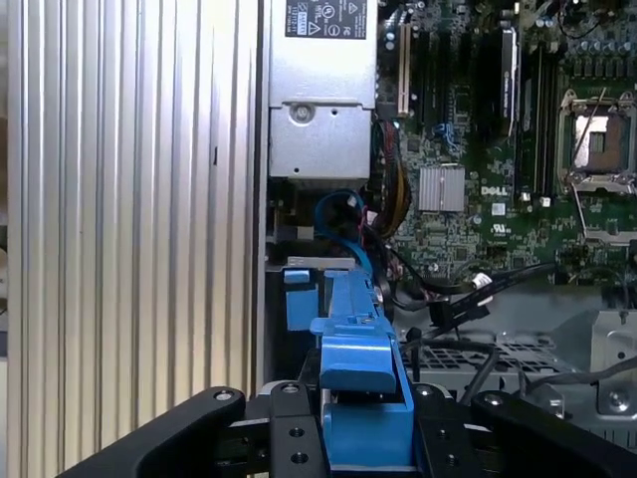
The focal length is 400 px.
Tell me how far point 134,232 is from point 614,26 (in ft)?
1.713

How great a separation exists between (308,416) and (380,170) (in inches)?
12.14

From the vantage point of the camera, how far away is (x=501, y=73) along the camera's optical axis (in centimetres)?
31.4

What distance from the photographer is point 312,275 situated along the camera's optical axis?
257 millimetres

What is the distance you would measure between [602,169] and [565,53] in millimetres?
118

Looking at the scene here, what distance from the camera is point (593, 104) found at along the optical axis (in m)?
0.380

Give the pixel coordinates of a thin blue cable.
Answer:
[342, 214]

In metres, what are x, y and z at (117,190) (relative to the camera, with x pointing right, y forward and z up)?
(-0.212, 0.411, 0.055)

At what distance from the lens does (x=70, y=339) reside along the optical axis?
417mm

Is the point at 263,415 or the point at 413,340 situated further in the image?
the point at 413,340

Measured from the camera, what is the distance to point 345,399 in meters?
0.111

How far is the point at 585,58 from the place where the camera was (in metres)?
0.378

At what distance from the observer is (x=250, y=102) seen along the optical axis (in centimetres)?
41.0

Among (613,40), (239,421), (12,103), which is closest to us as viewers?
(239,421)

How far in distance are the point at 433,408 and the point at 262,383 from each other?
163 mm

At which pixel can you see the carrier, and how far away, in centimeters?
(358, 363), 10.9 centimeters

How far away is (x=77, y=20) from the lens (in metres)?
0.404

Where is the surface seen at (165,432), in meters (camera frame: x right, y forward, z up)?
(-0.035, 0.090, -0.043)

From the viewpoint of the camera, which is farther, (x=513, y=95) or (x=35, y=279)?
(x=35, y=279)
